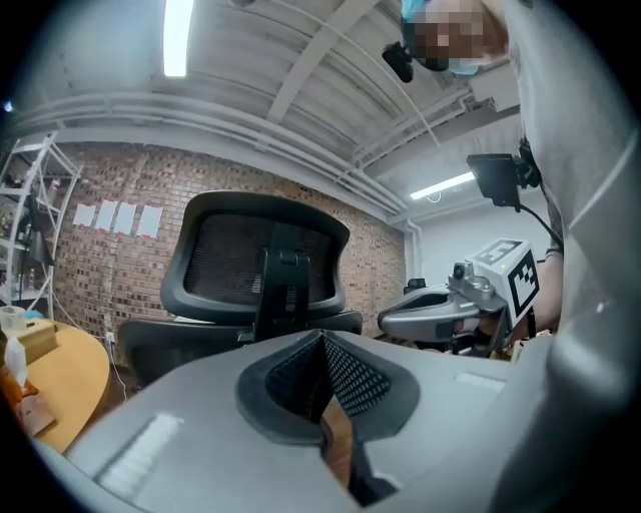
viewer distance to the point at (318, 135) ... 1.70 m
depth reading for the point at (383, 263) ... 2.80 m
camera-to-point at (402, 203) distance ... 2.55 m
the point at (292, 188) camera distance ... 1.86 m
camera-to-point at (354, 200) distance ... 2.48 m
